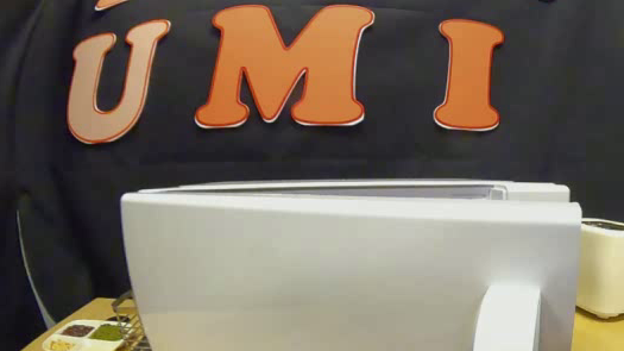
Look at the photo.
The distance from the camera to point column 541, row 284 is 112 millimeters.
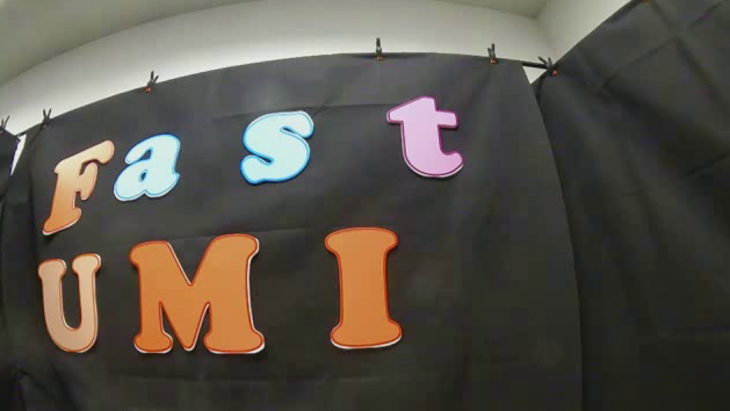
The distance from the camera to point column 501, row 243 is 880 millimeters.
